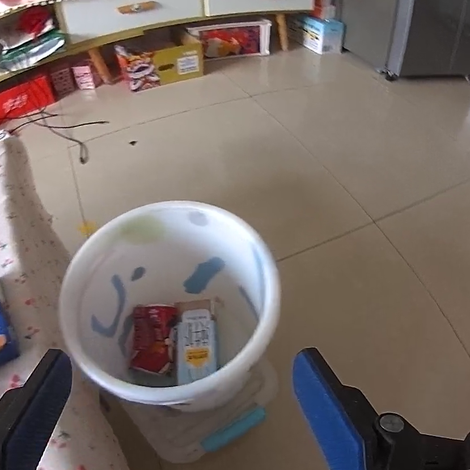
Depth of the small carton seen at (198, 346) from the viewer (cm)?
39.7

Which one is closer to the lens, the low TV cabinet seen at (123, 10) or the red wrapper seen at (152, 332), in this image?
red wrapper

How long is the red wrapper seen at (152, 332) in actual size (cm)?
8.5

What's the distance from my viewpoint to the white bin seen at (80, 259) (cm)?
31.5

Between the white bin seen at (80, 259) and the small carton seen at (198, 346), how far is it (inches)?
6.8

